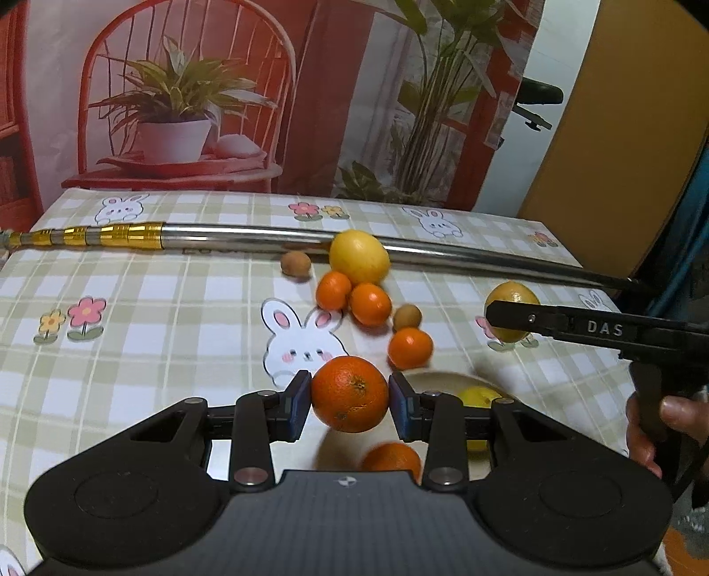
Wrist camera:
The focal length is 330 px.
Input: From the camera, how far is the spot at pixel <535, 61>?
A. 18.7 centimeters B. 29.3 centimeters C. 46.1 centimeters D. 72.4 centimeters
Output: D. 72.4 centimeters
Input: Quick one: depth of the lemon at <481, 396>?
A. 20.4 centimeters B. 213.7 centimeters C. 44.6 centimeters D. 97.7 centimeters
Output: A. 20.4 centimeters
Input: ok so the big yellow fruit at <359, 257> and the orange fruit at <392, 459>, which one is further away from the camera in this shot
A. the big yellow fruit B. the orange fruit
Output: A. the big yellow fruit
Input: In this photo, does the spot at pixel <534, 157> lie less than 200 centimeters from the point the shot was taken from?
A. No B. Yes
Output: B. Yes
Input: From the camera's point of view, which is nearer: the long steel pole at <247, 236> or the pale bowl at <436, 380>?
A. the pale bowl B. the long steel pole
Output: A. the pale bowl
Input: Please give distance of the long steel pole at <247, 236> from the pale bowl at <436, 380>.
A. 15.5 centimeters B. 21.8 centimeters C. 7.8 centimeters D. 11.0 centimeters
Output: B. 21.8 centimeters
